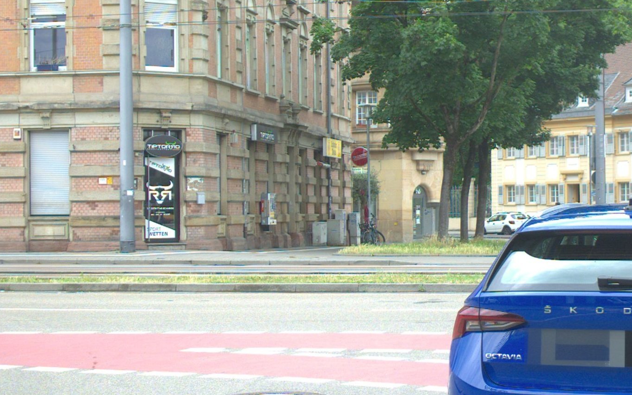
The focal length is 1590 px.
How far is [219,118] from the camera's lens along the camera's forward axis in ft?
147

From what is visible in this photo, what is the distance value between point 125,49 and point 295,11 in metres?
12.9

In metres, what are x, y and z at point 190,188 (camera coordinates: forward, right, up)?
(44.14, -3.49, 0.25)

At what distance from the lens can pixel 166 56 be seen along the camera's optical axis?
48931 millimetres

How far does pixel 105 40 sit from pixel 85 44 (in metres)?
0.57

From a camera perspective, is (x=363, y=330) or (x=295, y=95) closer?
(x=363, y=330)

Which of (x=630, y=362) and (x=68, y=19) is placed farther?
(x=68, y=19)

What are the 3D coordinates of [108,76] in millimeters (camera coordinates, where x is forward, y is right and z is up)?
(43240, -5645, 3270)

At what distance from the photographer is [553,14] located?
41.5 meters

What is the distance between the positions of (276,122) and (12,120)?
10.6 meters

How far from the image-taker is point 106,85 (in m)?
43.2

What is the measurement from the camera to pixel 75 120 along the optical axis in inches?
1711

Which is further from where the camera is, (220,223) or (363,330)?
(220,223)

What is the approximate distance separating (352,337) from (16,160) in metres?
28.3

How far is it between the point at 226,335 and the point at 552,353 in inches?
422

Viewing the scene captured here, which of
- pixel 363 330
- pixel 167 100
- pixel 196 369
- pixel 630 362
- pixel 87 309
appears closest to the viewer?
pixel 630 362

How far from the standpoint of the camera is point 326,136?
59798 mm

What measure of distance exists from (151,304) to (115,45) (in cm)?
2166

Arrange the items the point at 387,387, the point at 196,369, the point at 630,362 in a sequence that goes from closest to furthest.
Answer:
the point at 630,362 → the point at 387,387 → the point at 196,369

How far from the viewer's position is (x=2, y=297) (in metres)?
24.5

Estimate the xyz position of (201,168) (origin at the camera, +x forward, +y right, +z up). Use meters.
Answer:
(44.03, -3.19, 0.80)

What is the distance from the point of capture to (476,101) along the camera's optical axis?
49.5 metres

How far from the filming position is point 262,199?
50.8m
